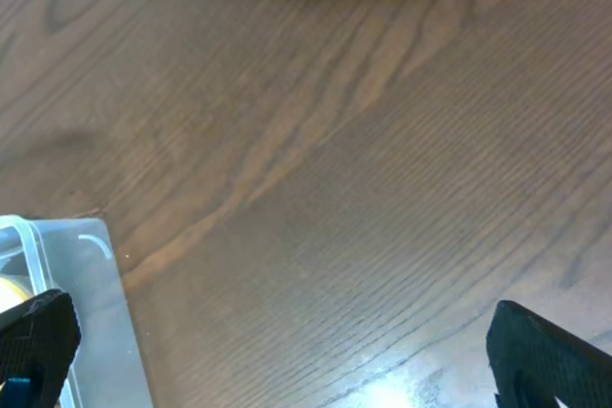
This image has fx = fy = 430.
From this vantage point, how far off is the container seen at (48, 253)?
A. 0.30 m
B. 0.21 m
A
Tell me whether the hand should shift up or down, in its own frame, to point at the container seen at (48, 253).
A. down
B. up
A
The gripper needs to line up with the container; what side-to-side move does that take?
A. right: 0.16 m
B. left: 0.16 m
B
